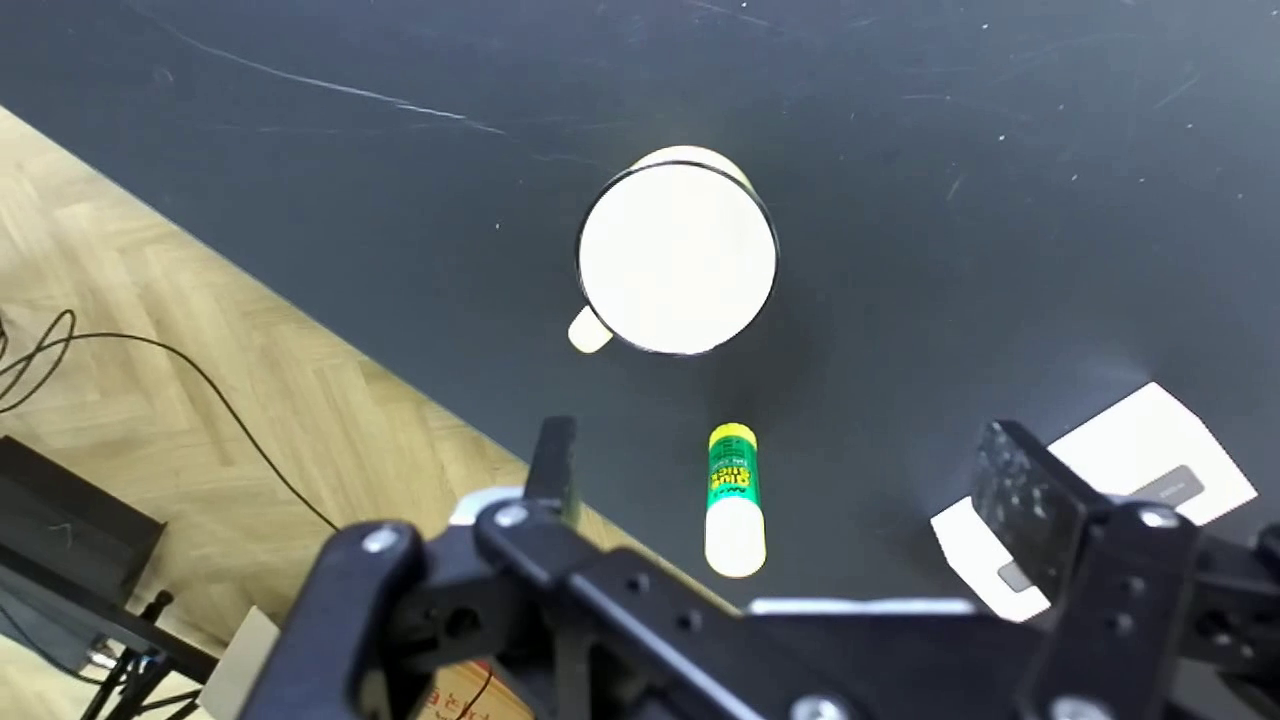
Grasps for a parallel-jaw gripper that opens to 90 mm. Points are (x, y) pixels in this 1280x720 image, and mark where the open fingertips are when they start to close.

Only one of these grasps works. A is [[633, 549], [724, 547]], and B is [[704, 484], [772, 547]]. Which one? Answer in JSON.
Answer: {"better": "B", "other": "finger_hits_object"}

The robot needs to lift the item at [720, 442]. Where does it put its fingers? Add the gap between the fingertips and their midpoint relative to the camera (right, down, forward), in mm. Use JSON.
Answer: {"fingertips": [[687, 520], [782, 520]], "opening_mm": 51, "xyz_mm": [49, 84, 396]}

